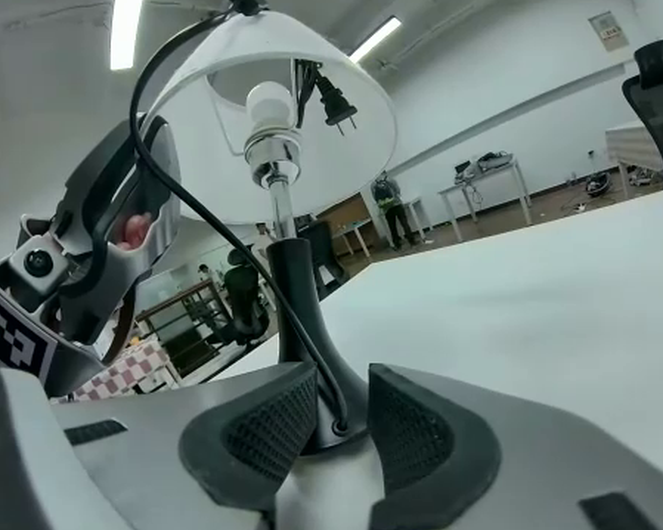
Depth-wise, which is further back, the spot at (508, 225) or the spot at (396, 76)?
The spot at (396, 76)
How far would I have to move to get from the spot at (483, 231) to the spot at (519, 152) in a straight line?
141cm
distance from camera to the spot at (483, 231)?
249cm
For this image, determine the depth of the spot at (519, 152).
243cm
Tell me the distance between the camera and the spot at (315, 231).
177cm
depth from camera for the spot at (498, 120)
242cm
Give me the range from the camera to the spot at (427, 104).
295cm
